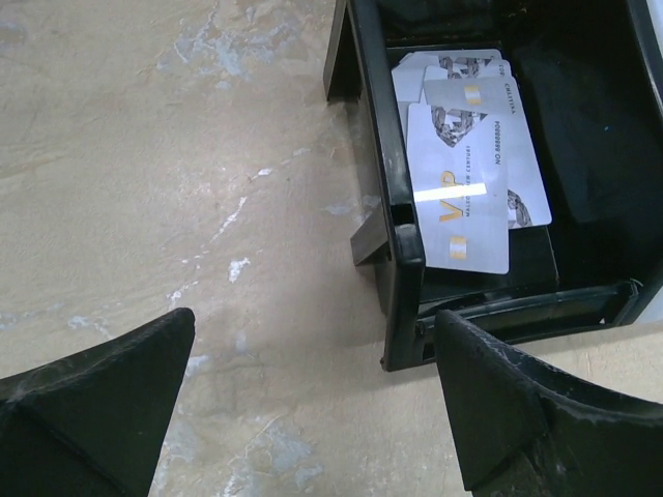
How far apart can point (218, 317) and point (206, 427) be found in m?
0.050

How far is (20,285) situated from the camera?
0.186m

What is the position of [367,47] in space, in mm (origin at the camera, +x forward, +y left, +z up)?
(139, -11, 71)

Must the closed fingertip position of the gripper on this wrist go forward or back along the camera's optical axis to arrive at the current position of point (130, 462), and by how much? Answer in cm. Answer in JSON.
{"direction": "back", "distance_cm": 4.7}

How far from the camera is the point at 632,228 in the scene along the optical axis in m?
0.169

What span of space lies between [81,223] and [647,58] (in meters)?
0.255

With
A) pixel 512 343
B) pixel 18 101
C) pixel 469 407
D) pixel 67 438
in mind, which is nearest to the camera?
pixel 67 438

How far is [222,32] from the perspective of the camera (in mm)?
219

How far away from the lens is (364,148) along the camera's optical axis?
0.214 meters

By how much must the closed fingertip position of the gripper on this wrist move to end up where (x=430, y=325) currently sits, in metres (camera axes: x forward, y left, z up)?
(0.011, -0.045, -0.004)

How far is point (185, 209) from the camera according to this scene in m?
0.201

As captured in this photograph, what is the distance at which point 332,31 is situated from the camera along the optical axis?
0.579 feet

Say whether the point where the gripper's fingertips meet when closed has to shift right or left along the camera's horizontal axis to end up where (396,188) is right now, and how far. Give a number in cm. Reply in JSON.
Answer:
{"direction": "right", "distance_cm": 2.7}

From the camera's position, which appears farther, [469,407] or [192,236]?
[192,236]

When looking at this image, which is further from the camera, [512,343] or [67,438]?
[512,343]

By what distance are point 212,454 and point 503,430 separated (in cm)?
14.3

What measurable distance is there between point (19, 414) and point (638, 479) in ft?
0.311

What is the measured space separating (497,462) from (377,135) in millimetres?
100

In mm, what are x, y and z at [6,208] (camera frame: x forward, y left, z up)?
(191, 158, 21)

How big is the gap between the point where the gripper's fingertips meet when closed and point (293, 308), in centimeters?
5.3

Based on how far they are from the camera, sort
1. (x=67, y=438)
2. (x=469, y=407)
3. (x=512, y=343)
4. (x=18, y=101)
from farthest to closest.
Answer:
(x=18, y=101)
(x=512, y=343)
(x=469, y=407)
(x=67, y=438)

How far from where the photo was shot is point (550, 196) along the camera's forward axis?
0.697 feet

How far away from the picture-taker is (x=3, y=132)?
0.645 feet

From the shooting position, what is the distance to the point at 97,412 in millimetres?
87

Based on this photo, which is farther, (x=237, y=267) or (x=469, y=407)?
(x=237, y=267)

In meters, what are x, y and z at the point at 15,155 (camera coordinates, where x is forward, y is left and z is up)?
(0.195, 0.158, 0.047)

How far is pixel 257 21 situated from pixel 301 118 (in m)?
0.063
